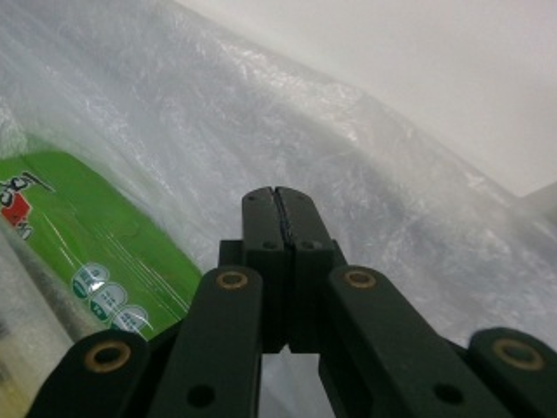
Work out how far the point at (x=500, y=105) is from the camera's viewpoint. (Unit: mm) 144 mm
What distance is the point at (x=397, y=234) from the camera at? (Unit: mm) 119 mm
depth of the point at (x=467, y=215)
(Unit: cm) 11.5 cm
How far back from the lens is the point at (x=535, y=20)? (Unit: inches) 6.0 in
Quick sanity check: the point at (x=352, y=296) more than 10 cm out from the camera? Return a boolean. False
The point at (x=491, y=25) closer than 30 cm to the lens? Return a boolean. True
